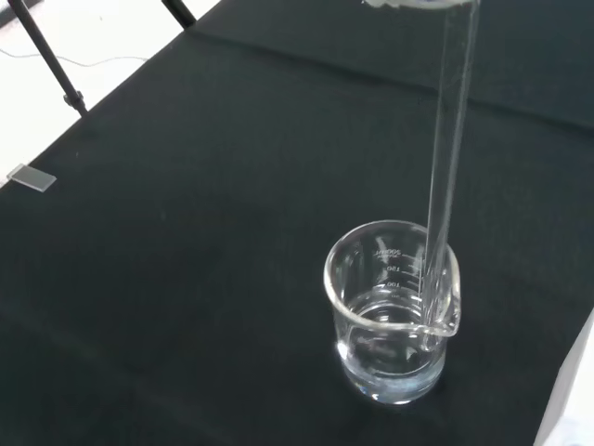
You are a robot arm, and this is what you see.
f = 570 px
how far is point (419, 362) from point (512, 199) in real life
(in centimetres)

~18.0 centimetres.

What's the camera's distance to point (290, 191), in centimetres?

~46.6 centimetres.

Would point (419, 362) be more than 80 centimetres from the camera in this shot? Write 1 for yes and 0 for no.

0

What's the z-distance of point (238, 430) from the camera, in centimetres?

~34.3 centimetres.

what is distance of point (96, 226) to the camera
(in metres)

~0.466 metres.

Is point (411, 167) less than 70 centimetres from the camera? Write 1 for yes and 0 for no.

1

